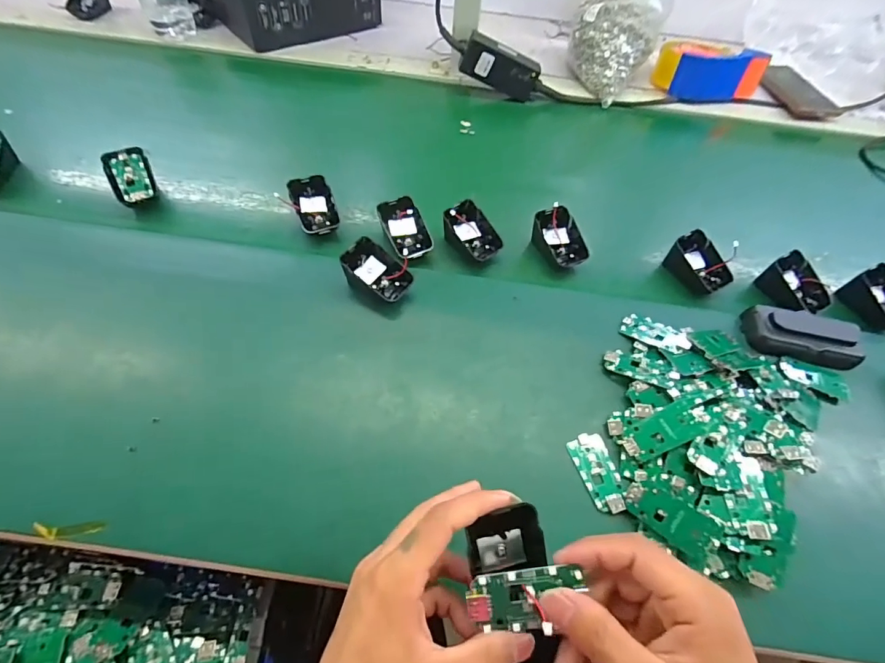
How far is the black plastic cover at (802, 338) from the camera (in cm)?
44.1
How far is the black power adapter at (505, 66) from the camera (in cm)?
65.0
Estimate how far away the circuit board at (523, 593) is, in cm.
23.2
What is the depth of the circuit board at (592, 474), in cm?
36.5
